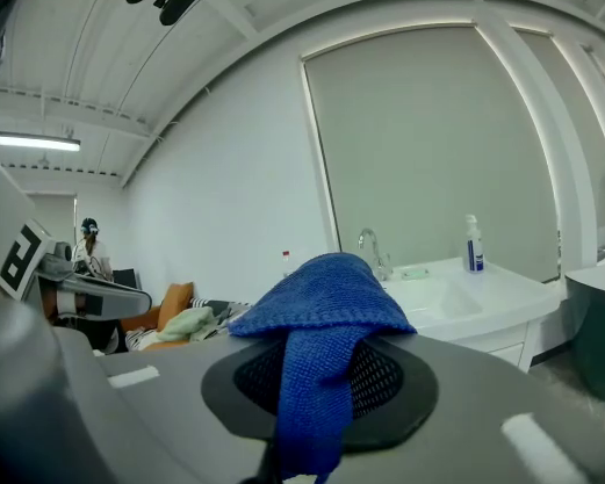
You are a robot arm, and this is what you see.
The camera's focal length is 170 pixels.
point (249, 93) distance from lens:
112.9 centimeters
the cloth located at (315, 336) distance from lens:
7.5 centimeters
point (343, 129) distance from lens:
98.6 centimeters
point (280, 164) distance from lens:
102.9 centimeters
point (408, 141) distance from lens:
81.7 centimeters
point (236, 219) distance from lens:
122.1 centimeters
